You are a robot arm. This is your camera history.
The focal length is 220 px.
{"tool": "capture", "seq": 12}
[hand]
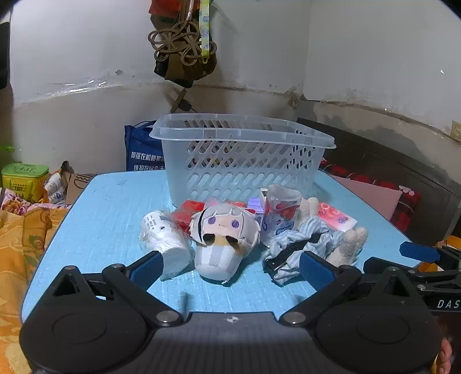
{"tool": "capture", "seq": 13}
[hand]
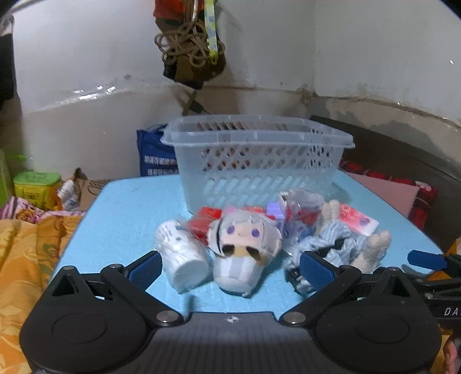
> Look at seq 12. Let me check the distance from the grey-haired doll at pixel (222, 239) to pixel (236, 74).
119.5 centimeters
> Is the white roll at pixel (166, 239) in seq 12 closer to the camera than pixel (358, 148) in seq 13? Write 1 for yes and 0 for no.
1
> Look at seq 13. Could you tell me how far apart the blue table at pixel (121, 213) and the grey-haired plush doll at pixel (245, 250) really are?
22.6 centimeters
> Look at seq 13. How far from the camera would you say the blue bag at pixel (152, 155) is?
93.8 centimeters
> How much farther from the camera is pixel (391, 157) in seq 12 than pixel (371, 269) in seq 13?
65.5 centimeters
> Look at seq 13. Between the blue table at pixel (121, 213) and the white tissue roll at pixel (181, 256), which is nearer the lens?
the white tissue roll
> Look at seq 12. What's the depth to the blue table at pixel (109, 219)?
27.8 centimeters
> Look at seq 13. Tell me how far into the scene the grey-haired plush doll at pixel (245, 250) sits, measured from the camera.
19.2 centimeters
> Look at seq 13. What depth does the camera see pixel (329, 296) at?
7.0 centimeters
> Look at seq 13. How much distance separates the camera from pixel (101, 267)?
20.9 centimeters
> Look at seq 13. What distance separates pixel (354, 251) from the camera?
18.7 centimeters
